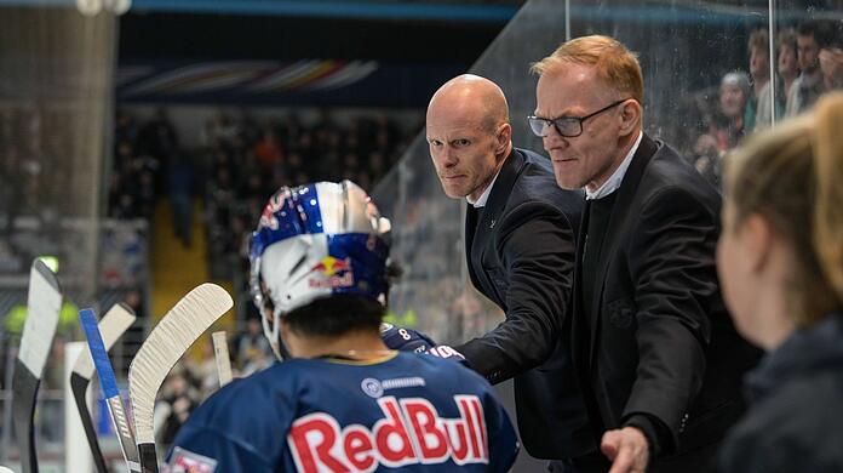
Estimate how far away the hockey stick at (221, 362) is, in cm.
421.9
